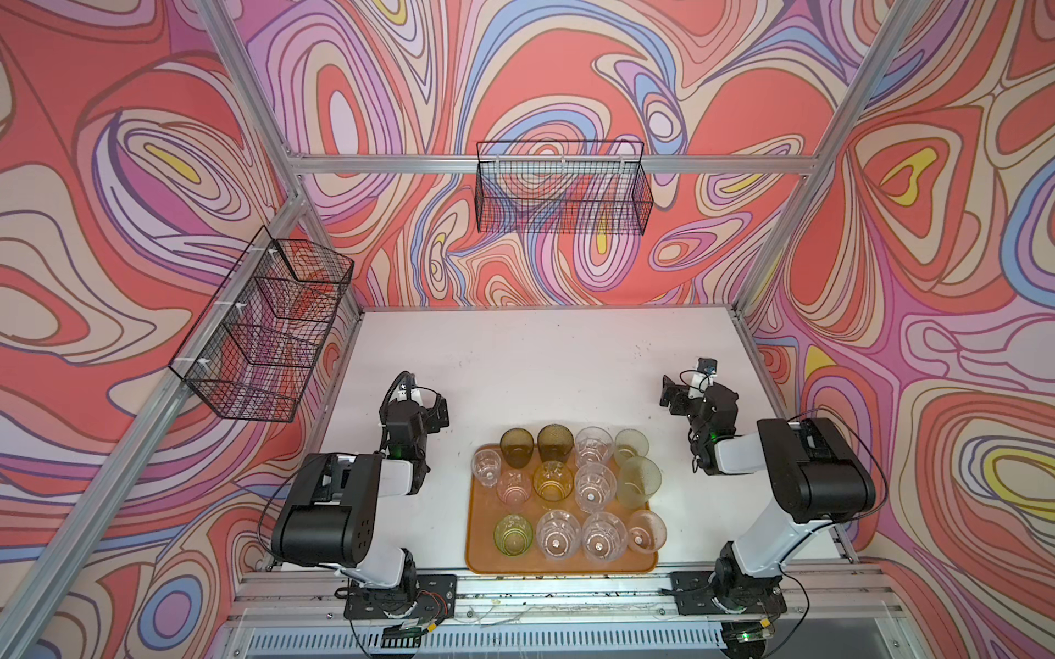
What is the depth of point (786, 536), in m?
0.550
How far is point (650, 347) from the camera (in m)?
1.139
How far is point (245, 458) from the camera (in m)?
0.796
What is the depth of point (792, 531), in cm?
53.8
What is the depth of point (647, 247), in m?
1.121
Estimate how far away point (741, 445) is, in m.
0.658
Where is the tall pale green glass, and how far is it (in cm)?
(638, 479), 87.6 cm
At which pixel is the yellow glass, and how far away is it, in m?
(553, 481), 0.879 m
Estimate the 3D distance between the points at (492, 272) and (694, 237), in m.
0.567
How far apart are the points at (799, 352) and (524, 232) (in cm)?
76.2
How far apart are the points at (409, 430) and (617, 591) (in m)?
0.497
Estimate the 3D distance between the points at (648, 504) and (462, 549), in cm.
39.5
